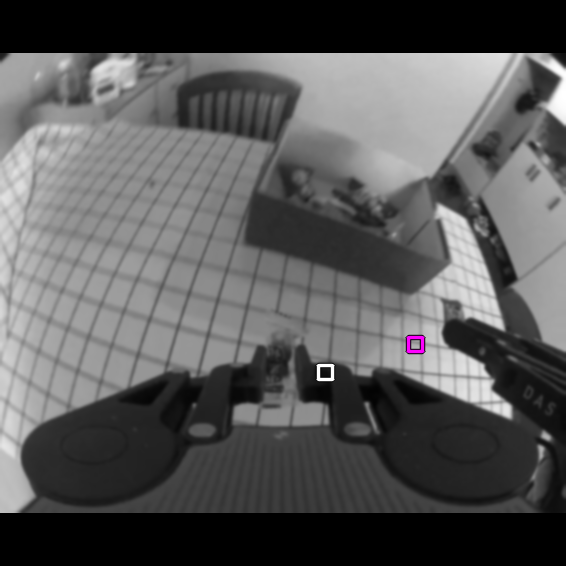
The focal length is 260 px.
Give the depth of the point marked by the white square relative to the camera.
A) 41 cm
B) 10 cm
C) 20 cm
B)
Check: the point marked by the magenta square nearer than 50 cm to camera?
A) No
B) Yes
B)
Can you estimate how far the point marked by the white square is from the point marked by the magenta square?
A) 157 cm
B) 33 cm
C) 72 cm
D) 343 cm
B)
